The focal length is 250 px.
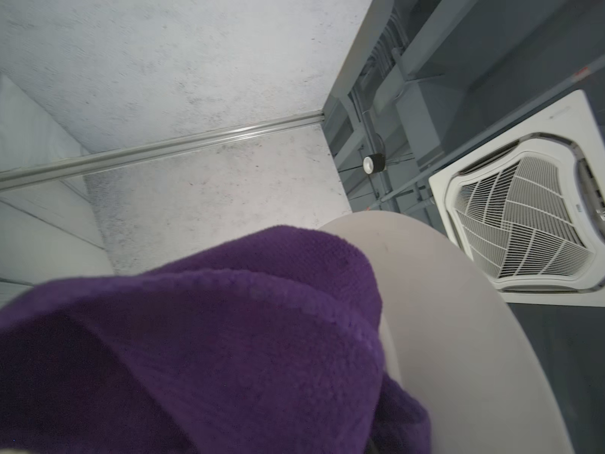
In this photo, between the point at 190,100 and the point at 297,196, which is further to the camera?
the point at 297,196

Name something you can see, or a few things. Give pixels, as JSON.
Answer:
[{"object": "plate", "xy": [467, 334]}, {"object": "purple towel", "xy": [212, 345]}]

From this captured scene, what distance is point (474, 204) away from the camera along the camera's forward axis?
1.48 m

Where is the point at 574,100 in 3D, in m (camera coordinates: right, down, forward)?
(1.095, -0.477, 1.018)

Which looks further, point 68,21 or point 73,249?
point 73,249

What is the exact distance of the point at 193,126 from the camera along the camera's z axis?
70.4 centimetres

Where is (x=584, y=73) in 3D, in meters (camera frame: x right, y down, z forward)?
(1.147, -0.586, 1.032)

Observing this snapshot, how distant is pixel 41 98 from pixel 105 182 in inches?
9.60

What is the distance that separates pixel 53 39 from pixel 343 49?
0.55m

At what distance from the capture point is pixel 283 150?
32.37 inches

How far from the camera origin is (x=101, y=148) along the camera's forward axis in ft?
2.17

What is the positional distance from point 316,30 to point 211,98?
0.28 m

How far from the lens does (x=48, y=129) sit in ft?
1.84

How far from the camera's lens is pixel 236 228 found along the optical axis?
0.76 m

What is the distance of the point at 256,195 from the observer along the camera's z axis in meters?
0.79

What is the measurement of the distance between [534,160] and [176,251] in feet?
5.09

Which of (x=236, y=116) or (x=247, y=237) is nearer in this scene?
(x=247, y=237)

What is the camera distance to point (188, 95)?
59.9cm
